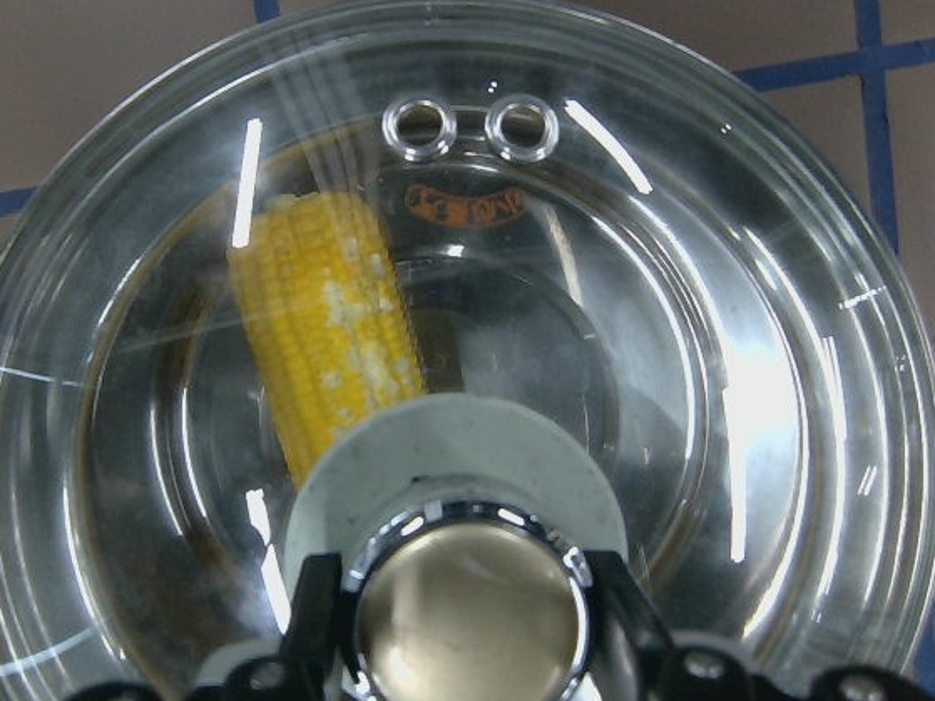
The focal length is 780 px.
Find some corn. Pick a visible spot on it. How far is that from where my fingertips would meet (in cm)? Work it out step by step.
Where the fingertips would meet: at (460, 594), depth: about 16.0 cm
Corn: at (326, 327), depth: about 23.4 cm
Forward = object depth - fingertip depth = 23.4 - 16.0 = 7.4 cm
Right of the fingertips: about -3.5 cm
Down from the fingertips: about -5.4 cm
Distance = sqrt(forward^2 + right^2 + down^2) = sqrt(7.4^2 + (-3.5)^2 + (-5.4)^2) = 9.8 cm
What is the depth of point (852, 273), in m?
0.189
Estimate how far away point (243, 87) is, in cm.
19.2
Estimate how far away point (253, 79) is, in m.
0.191
